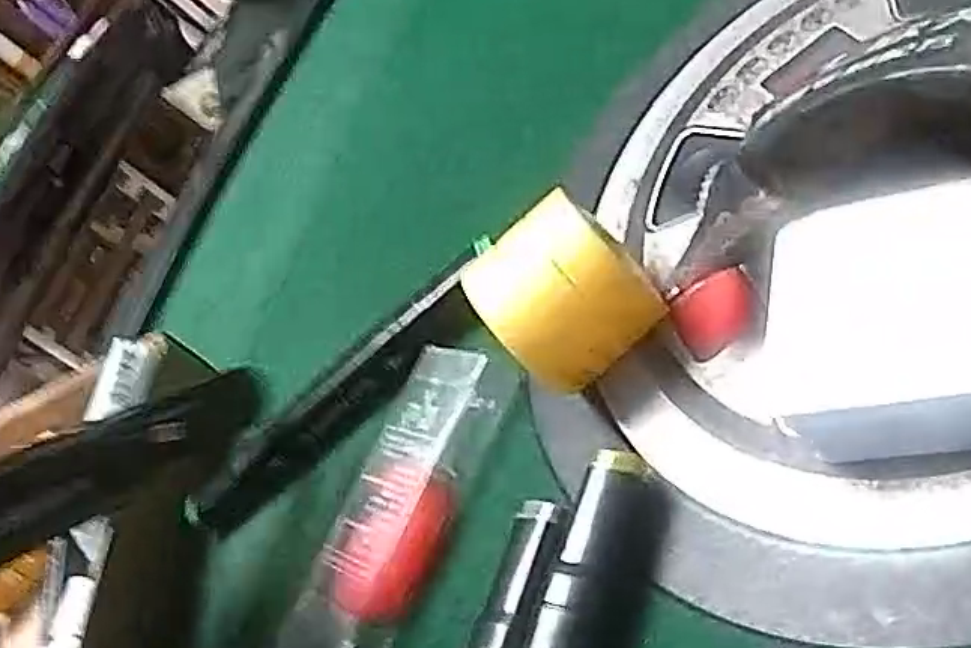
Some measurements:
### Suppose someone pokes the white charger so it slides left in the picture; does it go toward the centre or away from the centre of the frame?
toward the centre

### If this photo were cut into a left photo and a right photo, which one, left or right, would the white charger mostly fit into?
right

